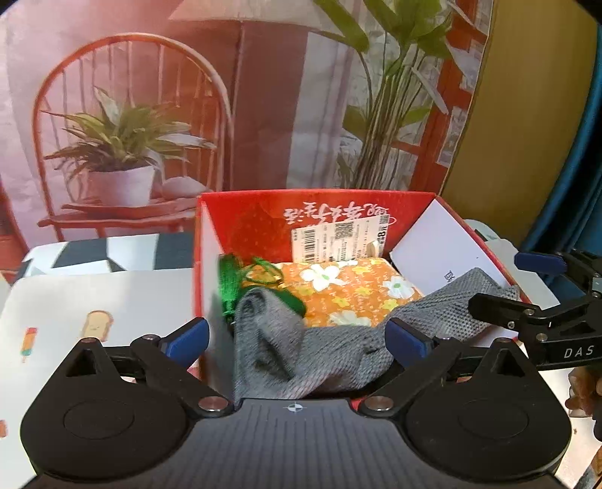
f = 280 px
Prompt: Distance of the spot at (488, 181) from the lens?
Response: The camera is 561 mm from the spot at (488, 181).

Prompt: For the spot at (433, 346) and the red box located at (263, 222), which is farther from the camera?
Response: The red box located at (263, 222) is the more distant one.

Prompt: Compute the depth of the spot at (175, 164) in camera coordinates.
Response: About 466 mm.

Prompt: Quick one: the spot at (180, 42) or the spot at (413, 374), which is farther out from the camera?
Response: Farther: the spot at (180, 42)

Prompt: How far does the spot at (405, 380) lie from the point of view of this shot?
Response: Maybe 68 mm.

